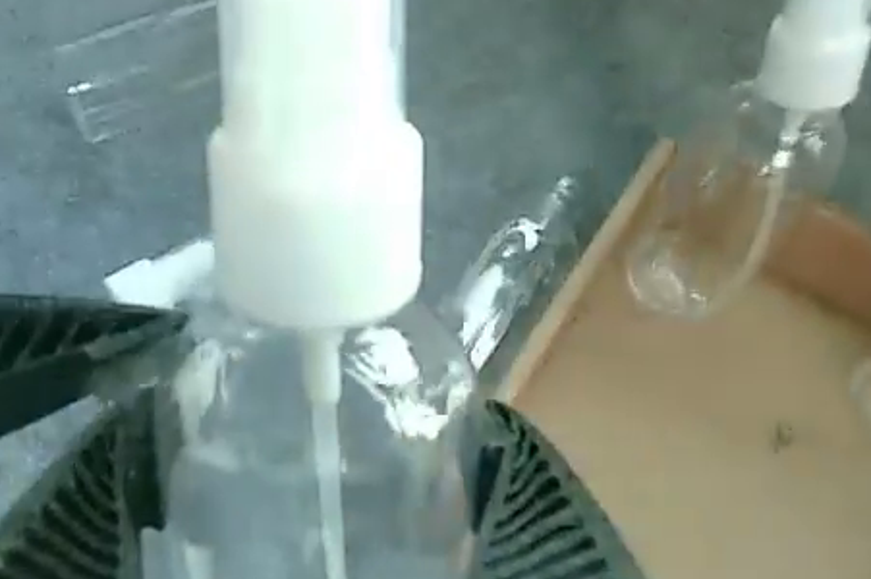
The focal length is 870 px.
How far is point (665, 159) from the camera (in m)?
0.295
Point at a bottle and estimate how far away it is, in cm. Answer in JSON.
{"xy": [769, 153], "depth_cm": 24.0}
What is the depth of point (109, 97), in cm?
36.4
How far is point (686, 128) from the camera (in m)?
0.347
